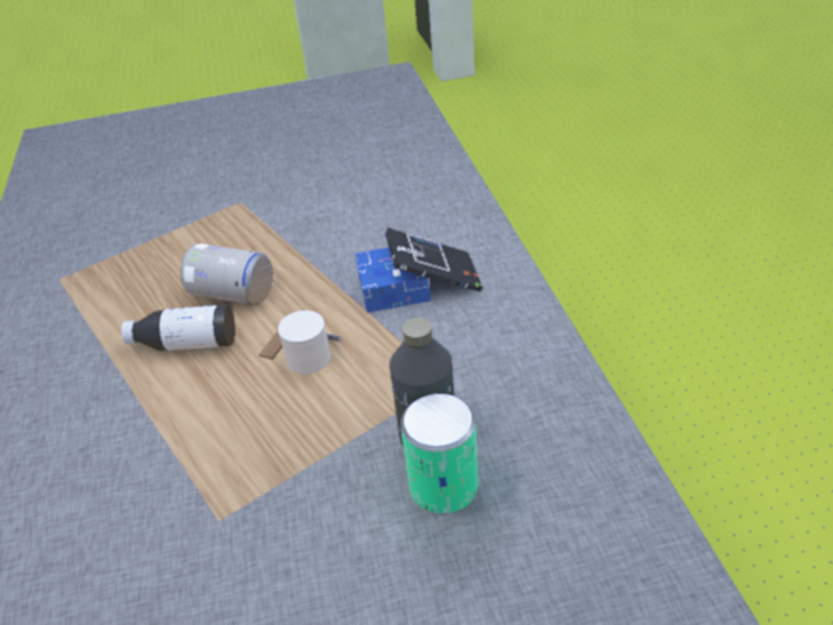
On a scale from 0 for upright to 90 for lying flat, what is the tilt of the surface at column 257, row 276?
1°
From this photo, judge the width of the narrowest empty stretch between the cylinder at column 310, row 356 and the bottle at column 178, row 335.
3.1 inches
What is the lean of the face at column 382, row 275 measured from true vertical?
90°
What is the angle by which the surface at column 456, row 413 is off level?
0°
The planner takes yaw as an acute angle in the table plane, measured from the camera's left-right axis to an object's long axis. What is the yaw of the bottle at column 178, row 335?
1°
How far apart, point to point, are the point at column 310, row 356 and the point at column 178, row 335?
7.1 inches
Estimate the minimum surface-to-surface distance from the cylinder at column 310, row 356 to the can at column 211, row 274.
3.9 inches
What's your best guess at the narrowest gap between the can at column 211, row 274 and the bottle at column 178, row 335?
1.1 inches
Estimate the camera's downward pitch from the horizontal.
40°
